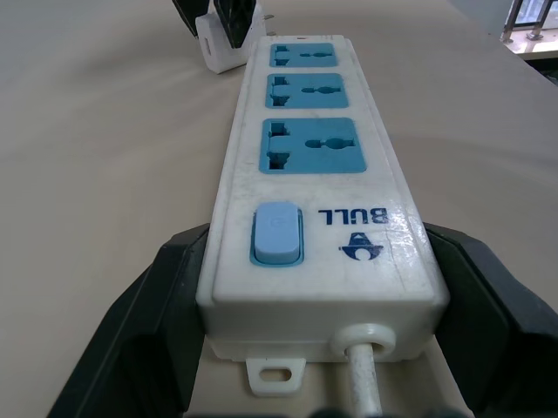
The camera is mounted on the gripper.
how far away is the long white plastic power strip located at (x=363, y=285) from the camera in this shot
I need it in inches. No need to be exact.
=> Approximately 3 inches.
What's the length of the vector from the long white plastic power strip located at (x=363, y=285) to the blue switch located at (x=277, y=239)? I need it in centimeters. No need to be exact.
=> ~2 centimeters
